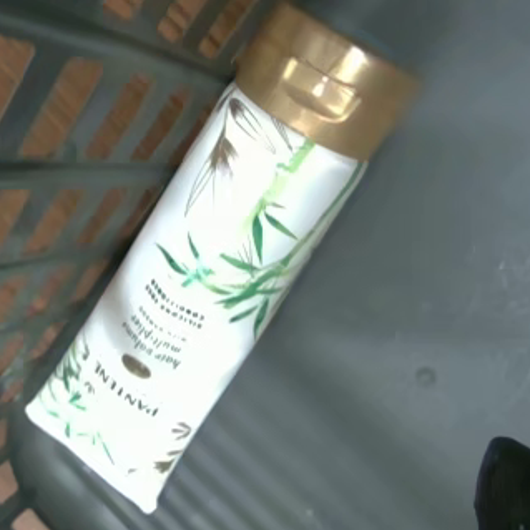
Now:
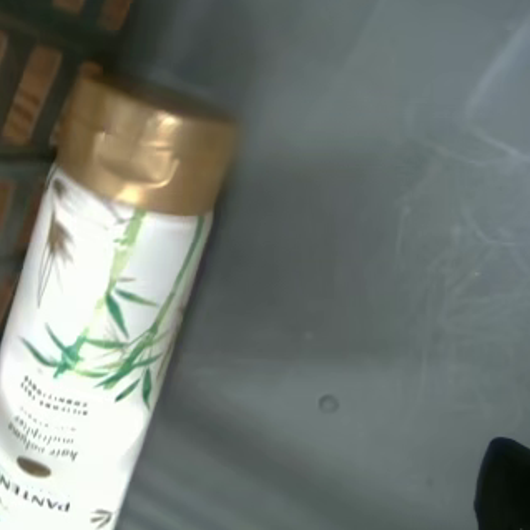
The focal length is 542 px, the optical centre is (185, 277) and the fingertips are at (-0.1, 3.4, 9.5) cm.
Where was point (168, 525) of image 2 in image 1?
[237, 456]
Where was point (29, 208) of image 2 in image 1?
[193, 125]
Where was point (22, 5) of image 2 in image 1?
out of view
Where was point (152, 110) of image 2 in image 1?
[348, 45]
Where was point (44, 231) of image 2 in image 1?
[208, 145]
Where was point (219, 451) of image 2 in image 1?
[306, 398]
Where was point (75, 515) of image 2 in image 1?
[159, 422]
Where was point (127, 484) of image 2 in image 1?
[213, 405]
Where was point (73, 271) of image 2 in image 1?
[229, 187]
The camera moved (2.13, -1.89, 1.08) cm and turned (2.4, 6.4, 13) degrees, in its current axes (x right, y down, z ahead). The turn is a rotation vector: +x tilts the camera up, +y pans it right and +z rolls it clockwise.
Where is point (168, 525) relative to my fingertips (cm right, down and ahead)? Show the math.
In image 1: (237, 456)
Lens distortion: small
Corrected for the turn = (237, 456) rotated by (-2.4, -6.4, -13) degrees = (219, 470)
Disparity in y = 470 - 525 = -55 px
Pixels from centre = 470 - 277 = 193 px
Depth = (focal length * move down - pixels from centre * move ahead) / disparity = (542 * (-1.89) - 193 * 1.08) / (-55) = (-1024.38 - 208.44) / (-55) = -1232.82 / (-55) = 22.4 cm
Right of the camera = (x - centre x) * depth / focal length = (168 - 185) * 22.4 / 542 = -0.7 cm
Down from the camera = (y - centre y) * depth / focal length = (525 - 277) * 22.4 / 542 = 10.2 cm
From the fingertips = (right, down, depth) - fingertips = (-0.7, 10.2, 22.4) - (-0.1, 3.4, 9.5) = (-0.6, 6.8, 12.9) cm
Is that point where the fingertips would close? no
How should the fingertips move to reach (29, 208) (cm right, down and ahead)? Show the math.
In image 1: (193, 125)
Lens distortion: small
Corrected for the turn = (193, 125) rotated by (-2.4, -6.4, -13) degrees = (101, 157)
Disparity in x = 101 - 29 = 72 px
Pixels from centre = 101 - 185 = -84 px
Depth = (focal length * move right - pixels from centre * move ahead) / disparity = (542 * 2.13 - (-84) * 1.08) / 72 = (1154.46 - (-90.72)) / 72 = 1245.18 / 72 = 17.3 cm
Right of the camera = (x - centre x) * depth / focal length = (29 - 185) * 17.3 / 542 = -5.0 cm
Down from the camera = (y - centre y) * depth / focal length = (208 - 277) * 17.3 / 542 = -2.2 cm
From the fingertips = (right, down, depth) - fingertips = (-5.0, -2.2, 17.3) - (-0.1, 3.4, 9.5) = (-4.9, -5.6, 7.8) cm
Is that point where the fingertips would close? no
